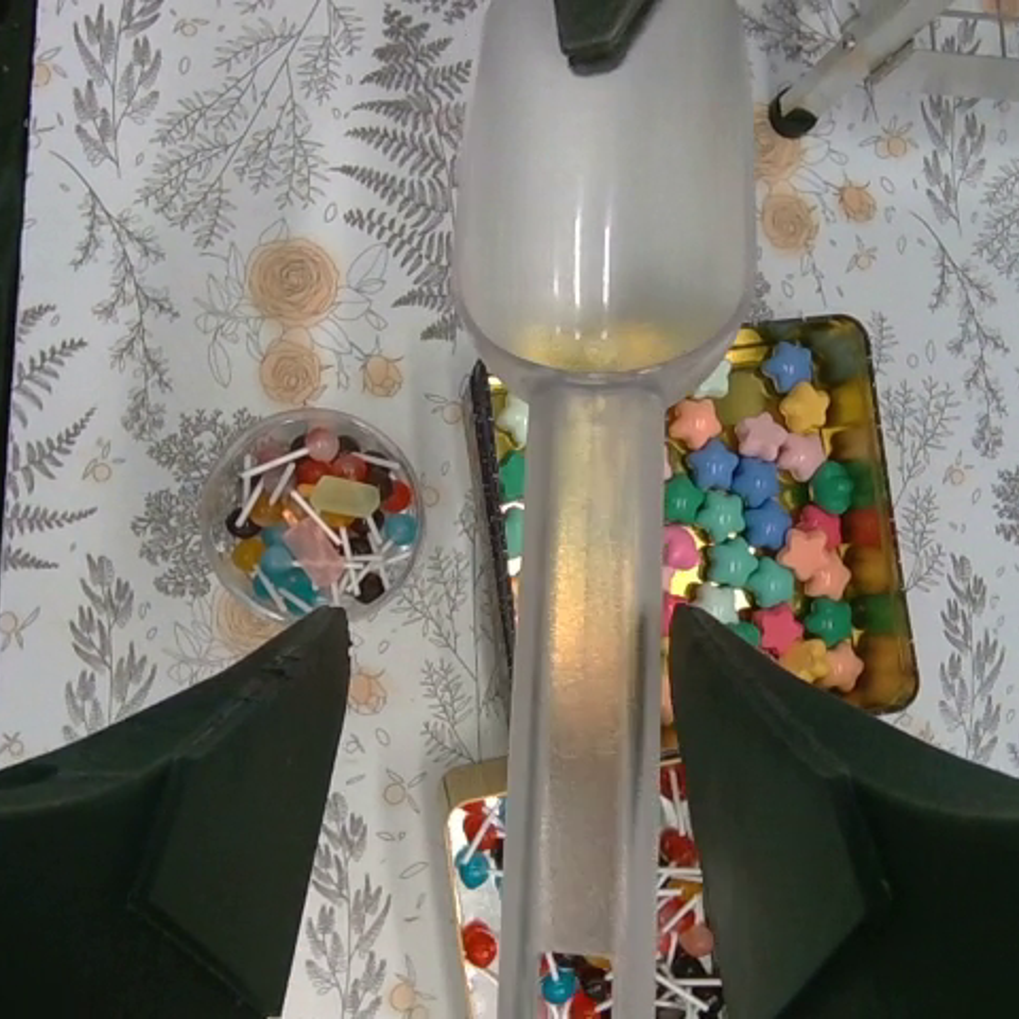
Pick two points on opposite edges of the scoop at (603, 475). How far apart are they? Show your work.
Actual size ≈ 16.4 cm
Endpoints: (603, 73), (603, 954)
Size in the image = 954 - 73 = 881 px
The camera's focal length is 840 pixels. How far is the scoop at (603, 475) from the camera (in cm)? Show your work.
Depth = focal length · actual size / size in the image = 840 · 16.4 / 881 = 15.6 cm
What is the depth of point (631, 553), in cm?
14.0
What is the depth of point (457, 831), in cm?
33.3
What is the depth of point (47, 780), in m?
0.073
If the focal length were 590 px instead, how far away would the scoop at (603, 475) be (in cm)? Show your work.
Depth = focal length · actual size / size in the image = 590 · 16.4 / 881 = 11.0 cm
